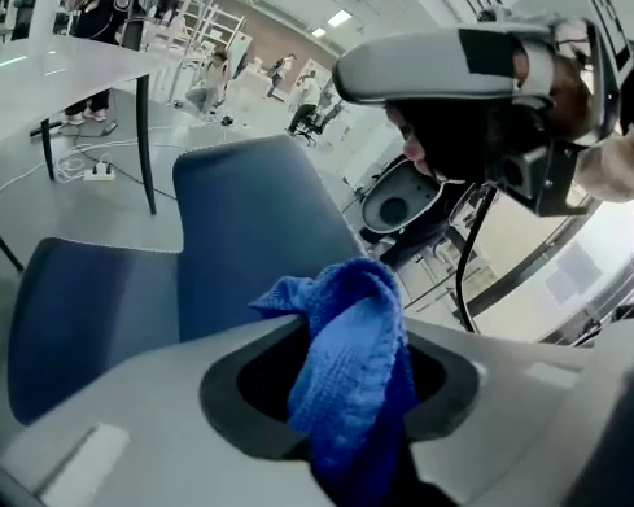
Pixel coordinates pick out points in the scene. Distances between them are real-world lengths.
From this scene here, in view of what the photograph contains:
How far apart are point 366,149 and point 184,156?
112.61 inches

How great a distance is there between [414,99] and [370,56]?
0.091ft

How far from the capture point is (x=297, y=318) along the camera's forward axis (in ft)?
0.345

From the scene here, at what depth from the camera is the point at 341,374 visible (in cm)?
8.0

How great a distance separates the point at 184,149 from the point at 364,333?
176.2 cm

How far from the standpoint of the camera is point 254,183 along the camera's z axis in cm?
21.9

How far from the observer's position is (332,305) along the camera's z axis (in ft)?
0.349

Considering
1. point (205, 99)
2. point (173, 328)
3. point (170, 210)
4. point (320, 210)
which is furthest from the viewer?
point (205, 99)

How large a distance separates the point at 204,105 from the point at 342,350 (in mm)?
3301

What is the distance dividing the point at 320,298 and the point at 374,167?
2718 mm

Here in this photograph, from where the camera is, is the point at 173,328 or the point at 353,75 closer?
the point at 353,75

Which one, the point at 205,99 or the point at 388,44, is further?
the point at 205,99

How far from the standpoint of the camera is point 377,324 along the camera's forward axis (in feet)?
0.286

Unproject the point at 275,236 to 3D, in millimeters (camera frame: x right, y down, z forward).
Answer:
(-41, -16, 193)

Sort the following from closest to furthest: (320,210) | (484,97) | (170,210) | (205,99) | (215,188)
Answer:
(484,97), (320,210), (215,188), (170,210), (205,99)

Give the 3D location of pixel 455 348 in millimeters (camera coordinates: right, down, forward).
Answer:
(52, 39, 63)

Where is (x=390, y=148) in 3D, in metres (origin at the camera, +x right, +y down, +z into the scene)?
(0.950, -1.362, 2.183)

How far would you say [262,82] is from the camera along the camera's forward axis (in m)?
2.754

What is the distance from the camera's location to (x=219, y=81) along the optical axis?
6.269 feet

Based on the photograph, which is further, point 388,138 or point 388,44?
point 388,138

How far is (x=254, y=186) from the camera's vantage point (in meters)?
0.219

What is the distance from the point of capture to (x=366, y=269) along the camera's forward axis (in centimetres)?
10.0

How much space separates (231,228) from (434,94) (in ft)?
0.808
